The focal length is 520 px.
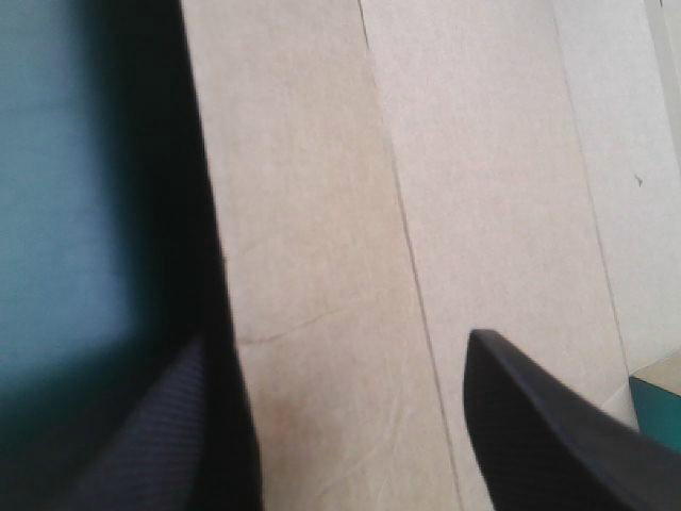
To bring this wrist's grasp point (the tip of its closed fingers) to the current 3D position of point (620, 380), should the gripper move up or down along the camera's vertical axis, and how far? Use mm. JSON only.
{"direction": "down", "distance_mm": 53}

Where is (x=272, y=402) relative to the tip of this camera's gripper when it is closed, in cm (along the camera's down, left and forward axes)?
(1.5, 1.8, 2.0)

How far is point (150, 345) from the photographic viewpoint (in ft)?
0.41

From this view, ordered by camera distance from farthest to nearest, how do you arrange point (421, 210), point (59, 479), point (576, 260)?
point (576, 260) → point (421, 210) → point (59, 479)

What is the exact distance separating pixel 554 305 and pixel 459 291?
0.08 meters

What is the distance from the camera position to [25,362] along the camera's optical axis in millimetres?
108

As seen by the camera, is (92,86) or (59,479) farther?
(92,86)

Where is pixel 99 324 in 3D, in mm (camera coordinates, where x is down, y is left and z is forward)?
(21, 53, 119)

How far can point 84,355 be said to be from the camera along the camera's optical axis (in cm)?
11.6

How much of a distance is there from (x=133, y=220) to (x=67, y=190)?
16 mm

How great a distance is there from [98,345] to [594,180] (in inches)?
11.24

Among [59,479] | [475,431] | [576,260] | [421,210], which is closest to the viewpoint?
[59,479]

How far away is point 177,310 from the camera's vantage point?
13.0 cm

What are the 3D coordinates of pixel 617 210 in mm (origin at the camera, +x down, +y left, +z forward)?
(-12, -173, 327)

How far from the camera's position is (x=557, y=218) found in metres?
0.27

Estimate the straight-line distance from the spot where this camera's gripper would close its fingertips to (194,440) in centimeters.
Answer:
3.5

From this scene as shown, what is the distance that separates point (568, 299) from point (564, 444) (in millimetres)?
213

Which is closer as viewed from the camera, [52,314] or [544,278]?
[52,314]

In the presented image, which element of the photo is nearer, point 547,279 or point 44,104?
point 44,104

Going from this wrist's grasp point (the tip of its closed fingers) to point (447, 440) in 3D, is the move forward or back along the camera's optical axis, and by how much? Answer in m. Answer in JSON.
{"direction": "forward", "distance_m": 0.068}

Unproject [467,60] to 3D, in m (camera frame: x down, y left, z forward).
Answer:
(-0.076, -0.059, 0.238)

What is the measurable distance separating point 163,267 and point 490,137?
0.17 m

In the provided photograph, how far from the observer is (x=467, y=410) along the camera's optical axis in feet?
0.38

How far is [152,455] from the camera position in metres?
0.09

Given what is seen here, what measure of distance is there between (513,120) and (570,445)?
20.9cm

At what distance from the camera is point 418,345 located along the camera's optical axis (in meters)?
0.18

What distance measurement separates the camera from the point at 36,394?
10.9cm
